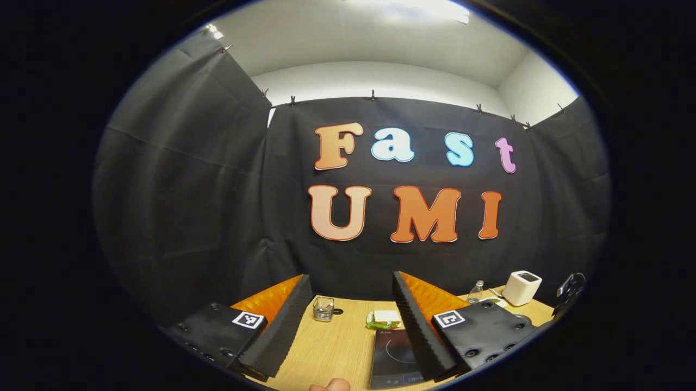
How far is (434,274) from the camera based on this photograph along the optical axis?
0.73 m

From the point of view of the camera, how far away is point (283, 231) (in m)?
0.90

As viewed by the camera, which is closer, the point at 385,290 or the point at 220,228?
the point at 220,228

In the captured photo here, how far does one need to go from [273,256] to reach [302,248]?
19.1cm

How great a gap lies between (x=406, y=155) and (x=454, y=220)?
449 millimetres

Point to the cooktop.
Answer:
(396, 355)

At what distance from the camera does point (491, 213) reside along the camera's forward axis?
28.04 inches

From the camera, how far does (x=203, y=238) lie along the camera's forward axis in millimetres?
458

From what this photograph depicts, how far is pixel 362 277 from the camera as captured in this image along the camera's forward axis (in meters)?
0.79

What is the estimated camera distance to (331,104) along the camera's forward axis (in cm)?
96.6

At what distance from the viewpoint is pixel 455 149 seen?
2.566 feet

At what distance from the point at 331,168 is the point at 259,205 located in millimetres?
461

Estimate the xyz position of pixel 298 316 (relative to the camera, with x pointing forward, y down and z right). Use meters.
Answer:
(0.094, 0.097, -0.035)

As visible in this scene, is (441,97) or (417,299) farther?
(441,97)

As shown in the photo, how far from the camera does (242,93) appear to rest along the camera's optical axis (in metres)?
0.61

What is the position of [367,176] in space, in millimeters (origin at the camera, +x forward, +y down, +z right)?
(849, -120, 97)

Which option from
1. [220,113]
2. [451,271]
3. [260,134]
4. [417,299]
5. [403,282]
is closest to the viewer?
[417,299]

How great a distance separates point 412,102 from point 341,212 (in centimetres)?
87.2
